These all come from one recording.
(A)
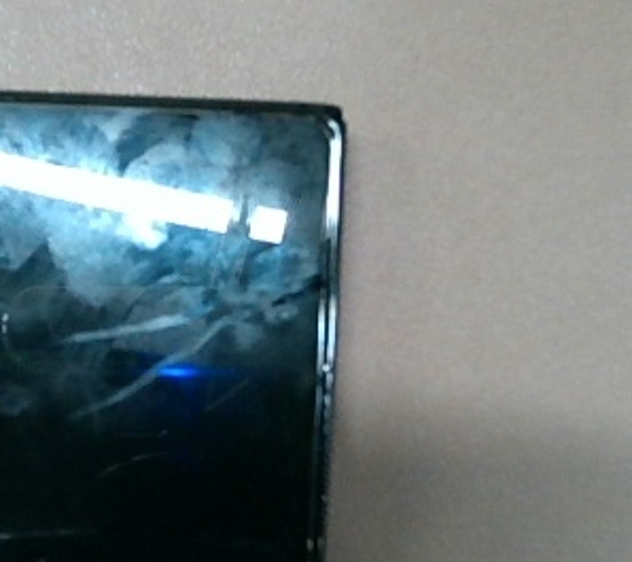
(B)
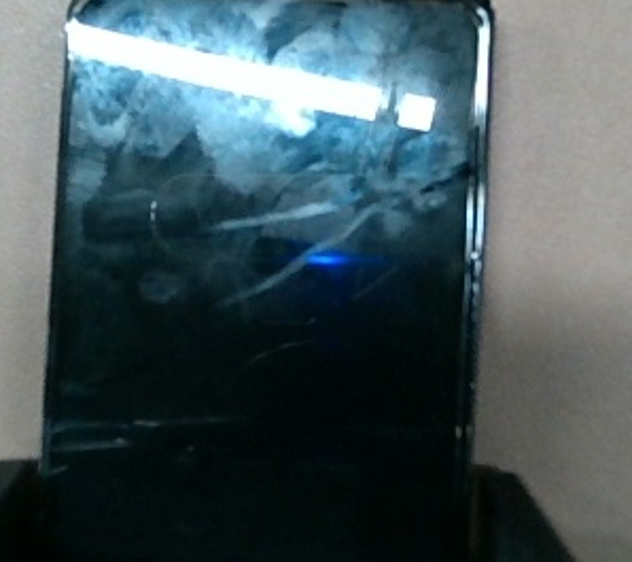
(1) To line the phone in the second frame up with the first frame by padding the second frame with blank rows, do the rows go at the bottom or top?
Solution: Top.
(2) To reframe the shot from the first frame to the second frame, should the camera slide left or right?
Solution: Left.
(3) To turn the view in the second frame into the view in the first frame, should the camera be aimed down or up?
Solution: Up.
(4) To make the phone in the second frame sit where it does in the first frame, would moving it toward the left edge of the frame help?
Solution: Yes.
